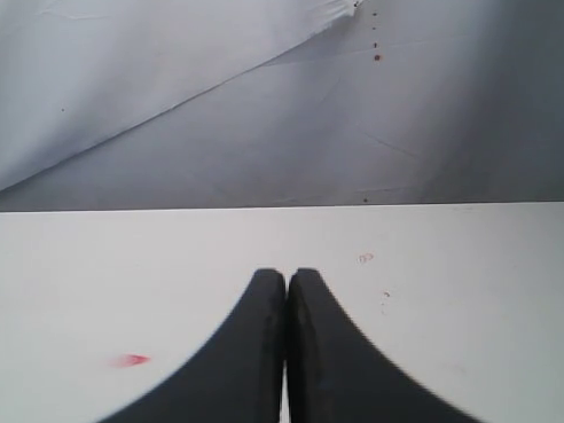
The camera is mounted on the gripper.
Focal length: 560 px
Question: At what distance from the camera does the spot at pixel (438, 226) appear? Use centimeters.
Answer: 66.2 cm

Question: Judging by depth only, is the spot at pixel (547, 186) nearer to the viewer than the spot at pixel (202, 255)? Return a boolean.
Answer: false

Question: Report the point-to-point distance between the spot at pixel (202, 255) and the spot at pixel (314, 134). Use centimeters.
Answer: 43.9 cm

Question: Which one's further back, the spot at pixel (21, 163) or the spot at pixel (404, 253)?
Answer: the spot at pixel (21, 163)

